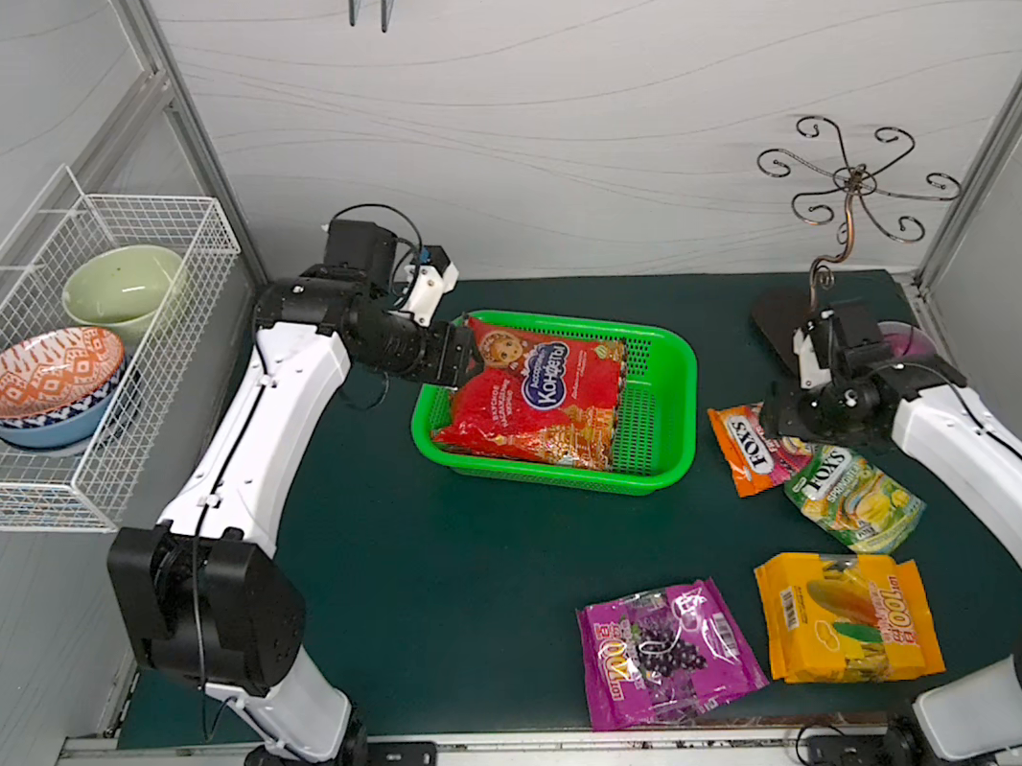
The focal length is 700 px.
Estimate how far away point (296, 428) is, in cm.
51.7
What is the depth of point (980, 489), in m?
0.53
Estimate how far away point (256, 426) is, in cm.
49.5
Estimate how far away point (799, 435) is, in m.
0.79
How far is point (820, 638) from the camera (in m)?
0.79
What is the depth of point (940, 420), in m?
0.57
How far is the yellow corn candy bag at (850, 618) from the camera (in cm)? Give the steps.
Opposite edges: (839, 555), (860, 682)
Actual size ≈ 14.3 cm
Apparent size = √((860 − 839)² + (682 − 555)²) = 129 px
Depth = focal length × actual size / apparent size = 700 × 14.3 / 129 = 77.6 cm
